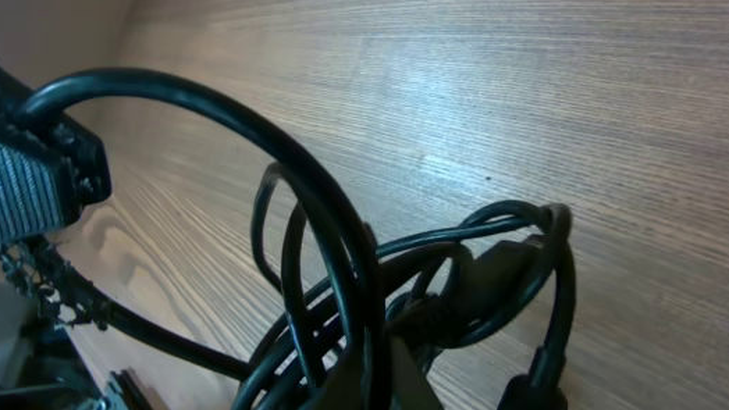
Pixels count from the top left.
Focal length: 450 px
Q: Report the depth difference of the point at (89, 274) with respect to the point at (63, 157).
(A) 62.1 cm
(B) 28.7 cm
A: (A)
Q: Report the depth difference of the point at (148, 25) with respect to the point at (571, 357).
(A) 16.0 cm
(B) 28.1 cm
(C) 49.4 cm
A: (C)
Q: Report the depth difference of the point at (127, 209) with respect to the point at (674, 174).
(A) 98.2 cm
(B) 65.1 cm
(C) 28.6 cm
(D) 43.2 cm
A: (D)
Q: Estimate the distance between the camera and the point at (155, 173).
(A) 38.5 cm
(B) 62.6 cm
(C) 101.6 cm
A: (B)
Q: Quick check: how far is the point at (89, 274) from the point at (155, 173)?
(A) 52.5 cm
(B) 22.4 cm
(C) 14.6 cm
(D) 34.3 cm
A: (B)
